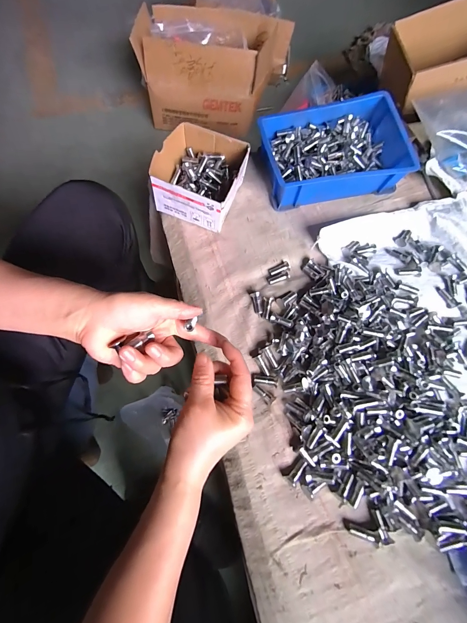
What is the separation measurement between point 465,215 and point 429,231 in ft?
0.205

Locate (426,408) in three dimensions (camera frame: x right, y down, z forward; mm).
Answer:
(273, 135, 420)

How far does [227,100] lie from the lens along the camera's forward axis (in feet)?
2.913

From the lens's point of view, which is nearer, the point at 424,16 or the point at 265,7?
the point at 424,16

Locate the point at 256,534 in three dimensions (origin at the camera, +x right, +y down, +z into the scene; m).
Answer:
(0.028, 0.281, 0.377)

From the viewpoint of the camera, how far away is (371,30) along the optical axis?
50.72 inches

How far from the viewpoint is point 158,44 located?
0.786m

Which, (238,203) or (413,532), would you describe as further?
(238,203)

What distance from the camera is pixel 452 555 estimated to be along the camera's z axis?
384 millimetres

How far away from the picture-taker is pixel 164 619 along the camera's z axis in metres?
0.220

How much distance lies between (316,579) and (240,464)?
0.488 ft

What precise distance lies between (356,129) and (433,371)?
45.9cm

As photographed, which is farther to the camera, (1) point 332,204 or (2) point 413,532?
(1) point 332,204

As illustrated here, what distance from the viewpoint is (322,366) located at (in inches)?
16.84

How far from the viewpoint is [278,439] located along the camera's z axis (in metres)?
0.405

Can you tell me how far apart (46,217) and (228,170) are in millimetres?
314

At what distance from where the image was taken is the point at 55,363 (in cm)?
42.4

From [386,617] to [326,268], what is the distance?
0.458 m

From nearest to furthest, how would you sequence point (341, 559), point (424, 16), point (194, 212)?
point (341, 559) < point (194, 212) < point (424, 16)

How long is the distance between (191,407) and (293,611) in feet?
0.984

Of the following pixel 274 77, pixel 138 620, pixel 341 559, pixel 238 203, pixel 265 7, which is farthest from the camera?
pixel 274 77

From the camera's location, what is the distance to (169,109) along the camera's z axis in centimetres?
92.3

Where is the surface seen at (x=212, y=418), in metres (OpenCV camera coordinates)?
(-0.019, 0.092, 0.250)
